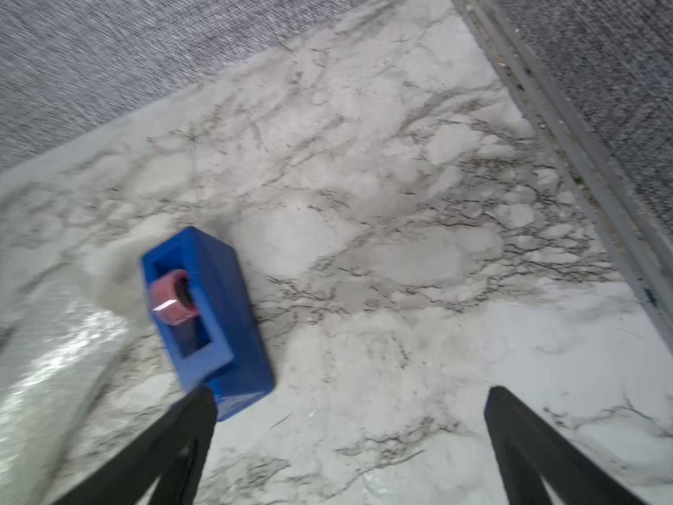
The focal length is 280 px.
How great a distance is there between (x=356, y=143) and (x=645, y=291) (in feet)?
0.935

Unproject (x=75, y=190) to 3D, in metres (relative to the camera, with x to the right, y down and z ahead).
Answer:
(-0.390, -0.087, 0.446)

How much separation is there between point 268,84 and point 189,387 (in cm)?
35.9

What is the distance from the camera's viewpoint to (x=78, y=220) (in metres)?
0.423

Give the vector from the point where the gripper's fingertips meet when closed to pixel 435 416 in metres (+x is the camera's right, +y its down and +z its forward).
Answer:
(0.072, 0.070, 0.123)

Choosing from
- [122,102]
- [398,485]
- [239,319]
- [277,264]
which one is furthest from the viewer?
[122,102]

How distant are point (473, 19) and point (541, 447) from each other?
1.419 ft

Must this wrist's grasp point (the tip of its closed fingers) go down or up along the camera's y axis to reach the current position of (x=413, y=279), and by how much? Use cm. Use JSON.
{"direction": "up", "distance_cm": 2.6}

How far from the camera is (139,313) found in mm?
337

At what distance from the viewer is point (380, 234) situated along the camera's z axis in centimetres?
27.9

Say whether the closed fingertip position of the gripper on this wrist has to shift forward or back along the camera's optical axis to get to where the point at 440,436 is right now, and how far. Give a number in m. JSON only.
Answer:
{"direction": "forward", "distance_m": 0.118}

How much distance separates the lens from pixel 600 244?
221 mm

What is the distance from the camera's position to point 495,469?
197 millimetres

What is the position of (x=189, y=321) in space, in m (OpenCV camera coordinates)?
(-0.127, 0.055, 0.254)

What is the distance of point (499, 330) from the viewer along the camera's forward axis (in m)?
0.223

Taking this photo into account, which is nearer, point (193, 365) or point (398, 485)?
point (398, 485)

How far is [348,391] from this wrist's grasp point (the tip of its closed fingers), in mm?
160

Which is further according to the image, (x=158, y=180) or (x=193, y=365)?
(x=158, y=180)

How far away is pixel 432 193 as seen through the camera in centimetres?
27.8

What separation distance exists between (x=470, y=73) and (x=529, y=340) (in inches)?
10.78

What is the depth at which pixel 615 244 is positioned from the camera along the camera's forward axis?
219 millimetres

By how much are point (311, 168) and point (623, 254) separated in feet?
0.983

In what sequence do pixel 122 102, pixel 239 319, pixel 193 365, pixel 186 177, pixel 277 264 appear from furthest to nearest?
pixel 122 102
pixel 186 177
pixel 277 264
pixel 239 319
pixel 193 365

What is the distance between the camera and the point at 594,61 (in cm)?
25.9

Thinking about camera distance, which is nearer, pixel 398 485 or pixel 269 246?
pixel 398 485

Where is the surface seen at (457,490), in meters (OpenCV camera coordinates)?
(0.088, 0.159, 0.201)

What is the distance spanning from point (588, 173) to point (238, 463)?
1.297ft
